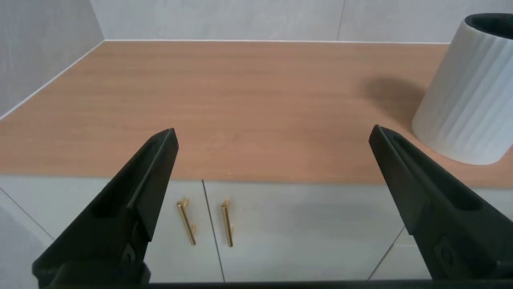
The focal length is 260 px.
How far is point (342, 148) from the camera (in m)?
0.474
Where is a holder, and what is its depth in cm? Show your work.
Location: (473, 88)
Edges: (462, 22), (462, 162)
Apparent span = 162 - 22 = 140 px
Physical span: about 22.9 cm
Distance from the camera = focal length * physical span / apparent span = 260 * 22.9 / 140 = 42.5 cm
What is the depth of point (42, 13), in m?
0.633
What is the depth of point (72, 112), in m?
0.554
